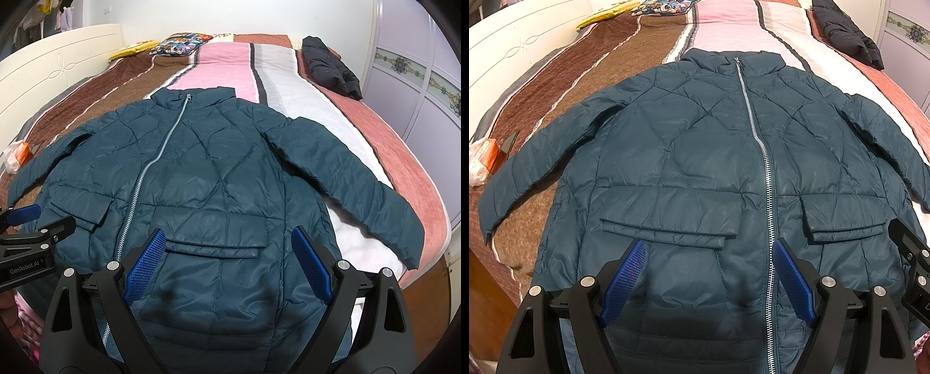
What is the distance between the camera and the surface at [548, 157] in m? Return JSON. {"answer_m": 0.248}
The dark teal quilted jacket at [696, 161] and the bed at [606, 60]: which is further from the camera? Return JSON. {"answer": "bed"}
depth from camera for the surface at [690, 87]
(in m) Return JSON. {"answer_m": 0.331}
which one closer to camera, the surface at [690, 117] or the surface at [575, 58]? Return JSON. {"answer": "surface at [690, 117]"}
Estimate the true distance between the surface at [690, 117] and the bed at [606, 60]. (in m) Return JSON. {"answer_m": 0.540}
From this vantage point, how far off is the surface at [602, 138] in m? Return JSON. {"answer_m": 0.258}
Estimate the distance between the camera and the surface at [684, 279]. (in m) Return JSON. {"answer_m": 0.161}
